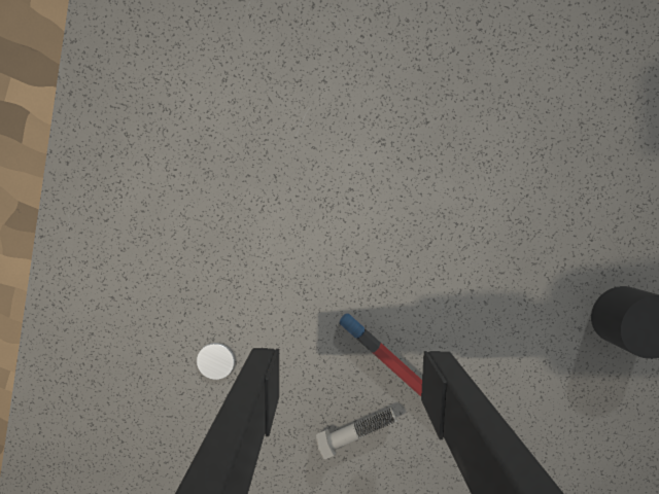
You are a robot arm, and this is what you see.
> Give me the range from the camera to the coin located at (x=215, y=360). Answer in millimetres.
Depth: 188 millimetres.
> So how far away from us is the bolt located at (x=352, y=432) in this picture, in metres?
Around 0.184 metres.
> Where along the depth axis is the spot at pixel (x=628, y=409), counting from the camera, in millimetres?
That's 191 millimetres.
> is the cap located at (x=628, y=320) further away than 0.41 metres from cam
No
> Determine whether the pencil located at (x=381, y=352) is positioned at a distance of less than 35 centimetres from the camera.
Yes
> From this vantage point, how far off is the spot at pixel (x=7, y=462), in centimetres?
Its depth is about 19.8 centimetres.
